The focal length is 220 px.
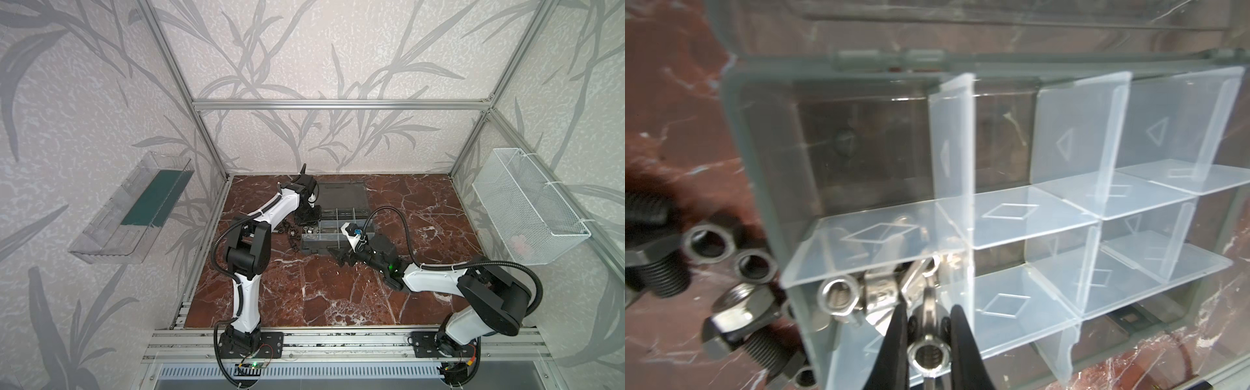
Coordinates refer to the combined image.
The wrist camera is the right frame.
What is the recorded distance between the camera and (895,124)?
0.12 m

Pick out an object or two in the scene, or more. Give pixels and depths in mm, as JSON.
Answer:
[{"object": "silver nut", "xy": [927, 354], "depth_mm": 78}]

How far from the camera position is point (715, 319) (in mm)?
109

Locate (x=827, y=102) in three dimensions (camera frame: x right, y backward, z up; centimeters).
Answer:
(-5.6, -11.2, 4.4)

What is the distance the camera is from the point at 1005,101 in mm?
139

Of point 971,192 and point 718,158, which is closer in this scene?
point 971,192

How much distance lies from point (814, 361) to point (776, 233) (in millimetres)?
64

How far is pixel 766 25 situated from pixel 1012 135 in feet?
0.46

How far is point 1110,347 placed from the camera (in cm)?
17.7

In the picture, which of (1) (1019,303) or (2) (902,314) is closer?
(2) (902,314)

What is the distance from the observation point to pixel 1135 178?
0.510 feet

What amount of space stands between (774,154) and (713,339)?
104mm

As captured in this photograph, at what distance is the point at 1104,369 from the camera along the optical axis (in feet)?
0.93

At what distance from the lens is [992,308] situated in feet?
0.47

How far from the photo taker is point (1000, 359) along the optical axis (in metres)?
0.18

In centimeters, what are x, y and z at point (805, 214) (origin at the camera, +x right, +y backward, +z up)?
(-6.5, -11.0, -1.0)

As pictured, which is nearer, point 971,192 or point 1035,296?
point 971,192

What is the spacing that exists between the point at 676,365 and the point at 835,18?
20.9cm
